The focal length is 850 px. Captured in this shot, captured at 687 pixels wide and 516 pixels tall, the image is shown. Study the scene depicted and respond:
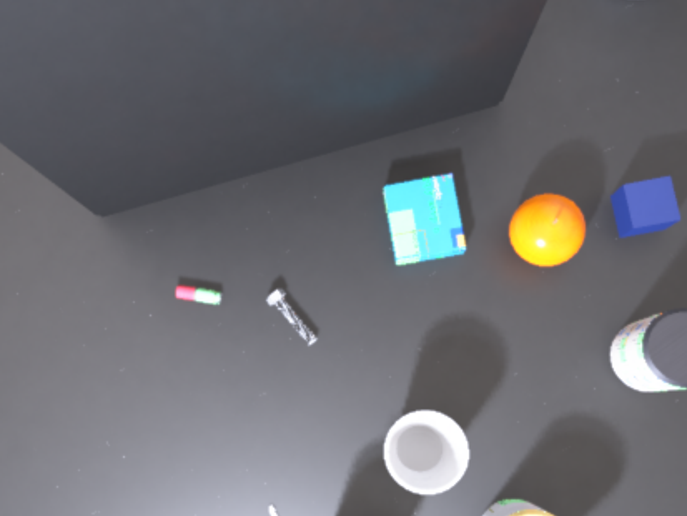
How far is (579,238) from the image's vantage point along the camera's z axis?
0.90 metres

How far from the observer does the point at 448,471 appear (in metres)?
0.85

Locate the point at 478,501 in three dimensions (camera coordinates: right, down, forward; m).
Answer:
(0.142, 0.258, 0.904)

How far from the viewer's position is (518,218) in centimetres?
90.7

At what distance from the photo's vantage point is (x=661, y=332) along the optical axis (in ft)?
2.70

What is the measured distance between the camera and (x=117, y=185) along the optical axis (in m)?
0.88

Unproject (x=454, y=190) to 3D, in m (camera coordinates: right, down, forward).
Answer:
(0.117, -0.071, 0.938)

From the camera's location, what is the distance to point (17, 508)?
911 mm

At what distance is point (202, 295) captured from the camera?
937 mm

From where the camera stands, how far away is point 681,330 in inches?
32.44

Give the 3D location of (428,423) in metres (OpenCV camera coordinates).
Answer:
(0.087, 0.172, 0.887)

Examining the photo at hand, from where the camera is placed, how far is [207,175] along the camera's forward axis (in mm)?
934
